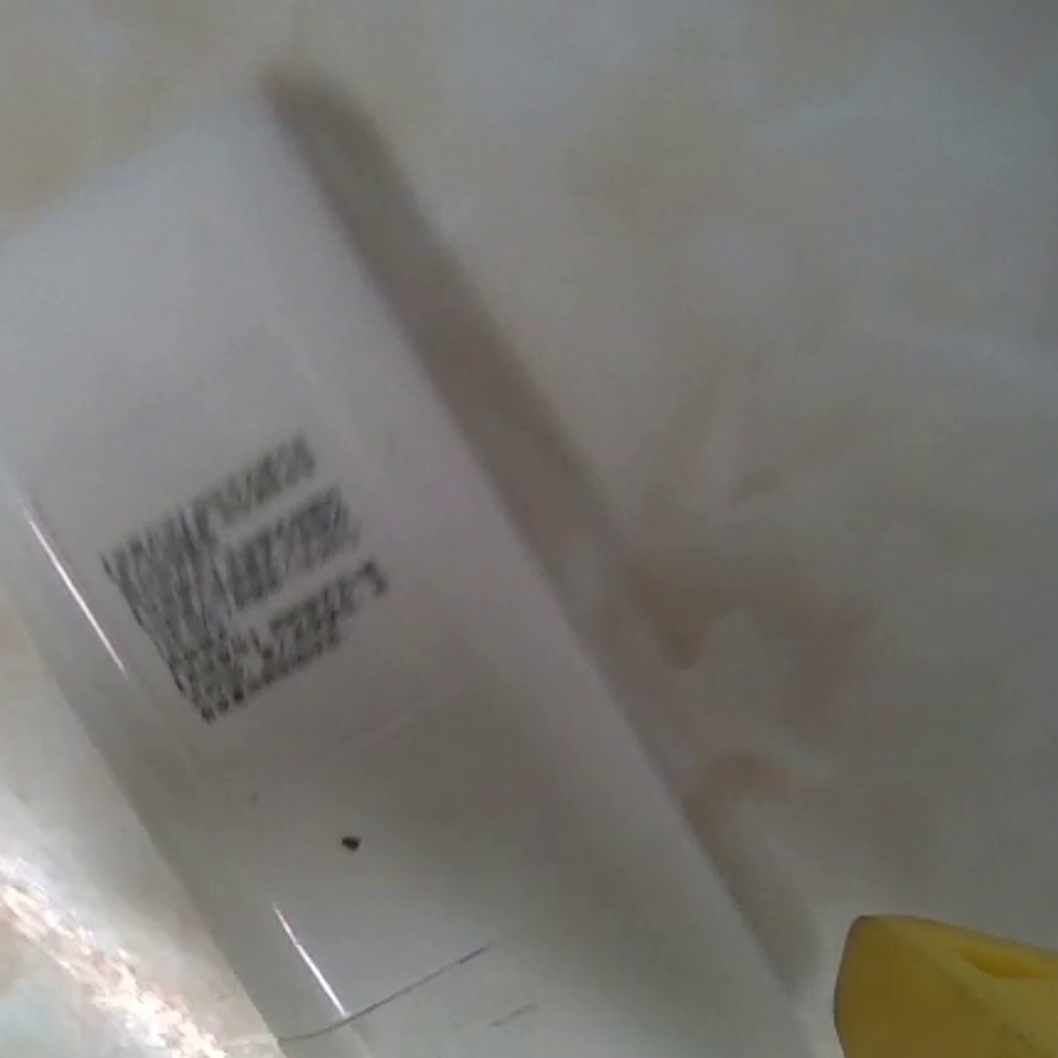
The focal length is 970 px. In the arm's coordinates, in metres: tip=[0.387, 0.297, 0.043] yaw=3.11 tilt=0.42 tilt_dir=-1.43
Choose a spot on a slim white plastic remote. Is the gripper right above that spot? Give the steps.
Slim white plastic remote: at (353, 739)
Spot straight below the gripper: (415, 922)
Gap right in the image ≈ -0.007 m
Gap up in the image ≈ 0.020 m
Image right, in the arm's axes = (cos(yaw), sin(yaw)) = (cos(3.11), sin(3.11)) = (-1.000, 0.032)
Image up, in the arm's axes = (-sin(yaw), cos(yaw)) = (-0.032, -1.000)
Move = gap right × image right + gap up × image up = -0.007 × (-1.000, 0.032) + 0.020 × (-0.032, -1.000) = (0.006, -0.020) m
New position = tip + move = (0.387, 0.297) + (0.006, -0.020) = (0.393, 0.277) m
Length of the move = √(0.006² + (-0.020)²) = 0.021 m
Lined up (within 0.02 m)? 0.021 ≥ 0.02, so no
